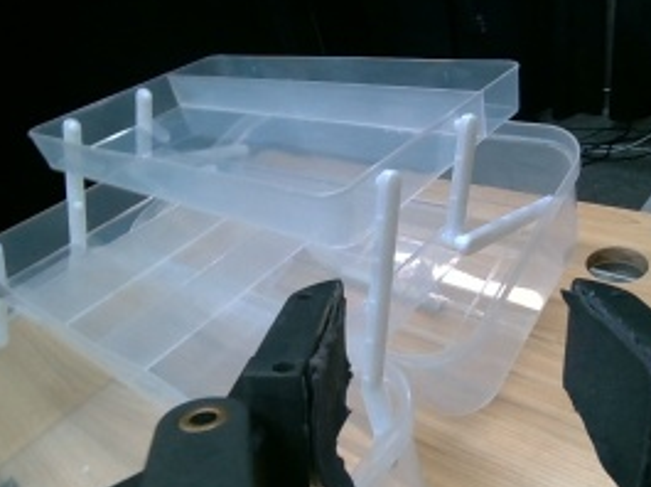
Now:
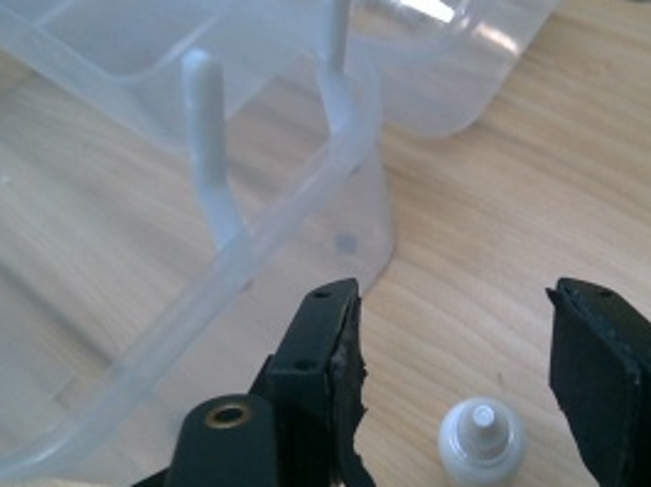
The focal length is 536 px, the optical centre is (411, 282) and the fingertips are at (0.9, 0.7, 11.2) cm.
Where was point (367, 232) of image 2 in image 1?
out of view
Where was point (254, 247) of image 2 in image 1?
out of view
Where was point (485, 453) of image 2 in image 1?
out of view
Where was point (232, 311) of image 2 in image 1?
out of view
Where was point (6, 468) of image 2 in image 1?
out of view
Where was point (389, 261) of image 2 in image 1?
out of view
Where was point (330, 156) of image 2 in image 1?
[374, 455]
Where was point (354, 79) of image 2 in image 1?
[391, 385]
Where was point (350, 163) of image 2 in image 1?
[390, 459]
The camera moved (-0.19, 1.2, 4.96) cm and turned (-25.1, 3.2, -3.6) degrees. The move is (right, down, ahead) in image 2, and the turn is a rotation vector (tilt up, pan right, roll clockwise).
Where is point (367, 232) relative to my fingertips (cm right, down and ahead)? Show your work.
In image 1: out of view, so can't triangulate
Depth by eye ≈ 24.5 cm
Right of the camera = (x - centre x) * depth / focal length = (367 - 411) * 24.5 / 536 = -2.0 cm
Down from the camera = (y - centre y) * depth / focal length = (232 - 282) * 24.5 / 536 = -2.3 cm
Offset = (right, down, depth) - fingertips = (-2.0, -2.3, 24.5) - (0.9, 0.7, 11.2) = (-2.9, -3.0, 13.3) cm
Would closing now pinch that exact spot? no
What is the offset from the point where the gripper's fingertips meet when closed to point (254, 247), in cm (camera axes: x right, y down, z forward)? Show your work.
In image 1: out of view, so can't triangulate
Depth by eye ≈ 17.1 cm
Right of the camera = (x - centre x) * depth / focal length = (254 - 411) * 17.1 / 536 = -5.0 cm
Down from the camera = (y - centre y) * depth / focal length = (247 - 282) * 17.1 / 536 = -1.1 cm
Offset = (right, down, depth) - fingertips = (-5.0, -1.1, 17.1) - (0.9, 0.7, 11.2) = (-5.9, -1.8, 5.9) cm
Would closing now pinch that exact spot? no
